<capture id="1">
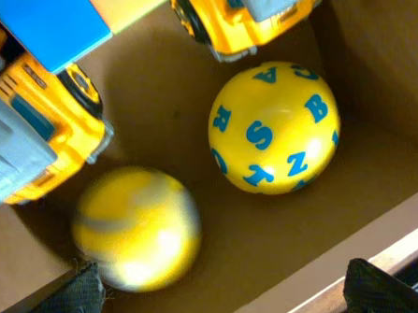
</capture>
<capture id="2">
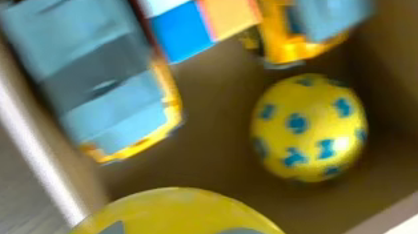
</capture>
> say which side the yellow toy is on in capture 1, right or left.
Right
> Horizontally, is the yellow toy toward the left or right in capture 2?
Right
